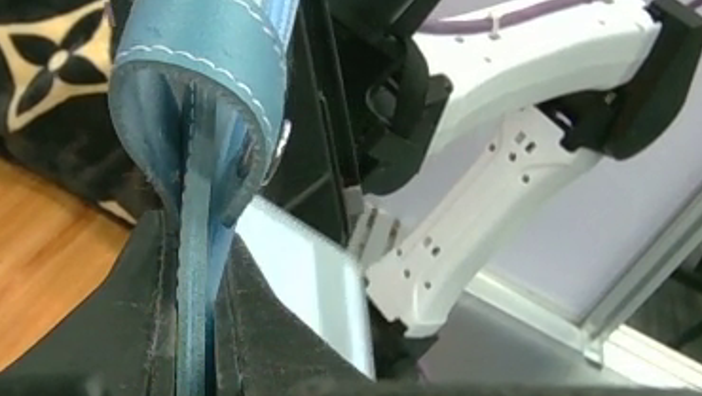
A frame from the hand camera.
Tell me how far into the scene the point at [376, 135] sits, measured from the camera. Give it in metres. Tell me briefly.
0.385 meters from the camera.
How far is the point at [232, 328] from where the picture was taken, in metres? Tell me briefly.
It's about 0.095 meters away.
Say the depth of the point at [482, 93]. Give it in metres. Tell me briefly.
The point at [482, 93] sits about 0.449 meters away.
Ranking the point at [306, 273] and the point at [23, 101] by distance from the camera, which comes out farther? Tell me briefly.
It's the point at [23, 101].
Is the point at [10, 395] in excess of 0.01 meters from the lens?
Yes
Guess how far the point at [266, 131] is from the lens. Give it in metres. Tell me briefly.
0.120 meters or so.
